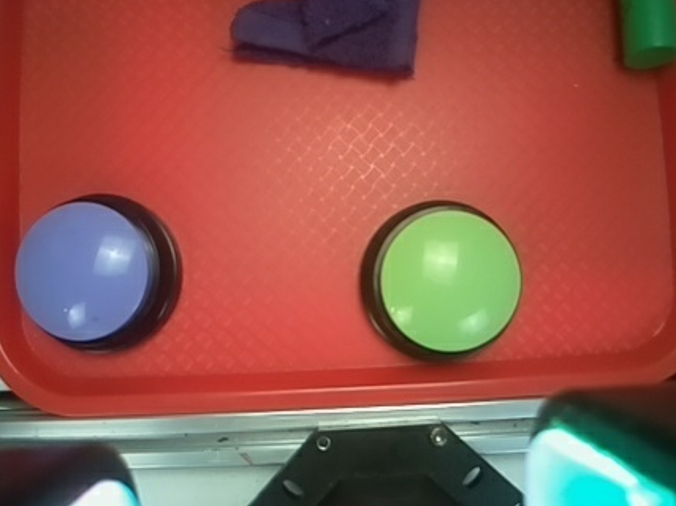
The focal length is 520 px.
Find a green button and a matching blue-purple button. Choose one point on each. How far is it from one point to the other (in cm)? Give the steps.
Green button: at (450, 280), depth ≈ 26.4 cm
Matching blue-purple button: at (89, 271), depth ≈ 26.2 cm
Offset across the image ≈ 18.3 cm
Depth offset = 26.4 − 26.2 = 0.2 cm
Distance = √(offset across the image² + depth offset²) = √(18.3² + 0.2²) = 18.3 cm
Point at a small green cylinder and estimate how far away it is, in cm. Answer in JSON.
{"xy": [646, 8], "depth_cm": 28.3}
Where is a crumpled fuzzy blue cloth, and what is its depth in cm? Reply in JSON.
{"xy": [334, 27], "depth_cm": 28.3}
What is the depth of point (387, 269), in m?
0.266
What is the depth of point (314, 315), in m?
0.297
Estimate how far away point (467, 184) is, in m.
0.300
